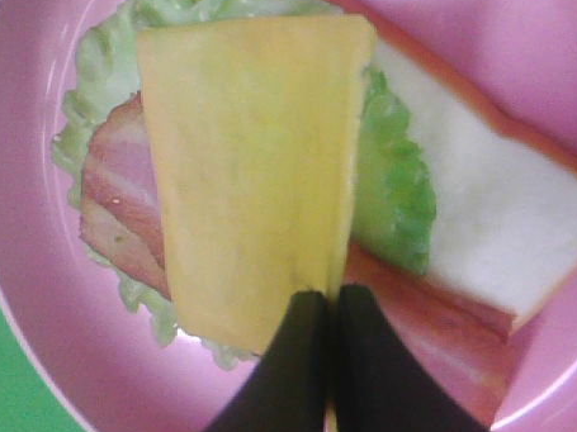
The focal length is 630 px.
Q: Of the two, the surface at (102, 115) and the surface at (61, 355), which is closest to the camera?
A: the surface at (102, 115)
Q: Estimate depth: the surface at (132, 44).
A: 7.0 inches
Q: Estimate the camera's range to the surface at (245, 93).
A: 5.1 inches
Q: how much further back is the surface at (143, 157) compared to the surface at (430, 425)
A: 4.2 inches
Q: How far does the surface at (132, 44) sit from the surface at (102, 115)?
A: 0.9 inches
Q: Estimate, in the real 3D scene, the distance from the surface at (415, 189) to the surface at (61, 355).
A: 5.1 inches
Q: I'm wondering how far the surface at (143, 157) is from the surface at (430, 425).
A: 5.0 inches
